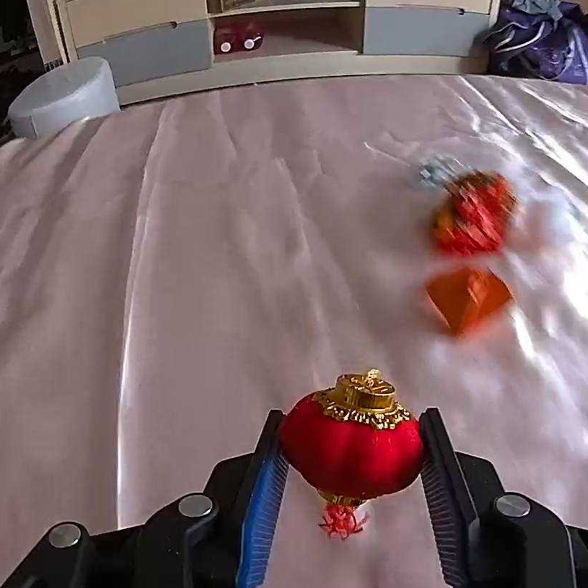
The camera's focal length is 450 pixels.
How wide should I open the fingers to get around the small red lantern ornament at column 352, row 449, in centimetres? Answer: 3.1 cm
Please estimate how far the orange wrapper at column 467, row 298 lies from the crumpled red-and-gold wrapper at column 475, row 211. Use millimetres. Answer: 70 mm
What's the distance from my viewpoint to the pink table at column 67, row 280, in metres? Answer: 0.254 m
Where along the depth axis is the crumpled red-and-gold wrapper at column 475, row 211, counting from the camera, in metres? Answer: 0.271 m
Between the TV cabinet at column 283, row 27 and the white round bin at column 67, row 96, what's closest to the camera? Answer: The white round bin
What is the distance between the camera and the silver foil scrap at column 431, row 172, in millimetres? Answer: 333 mm
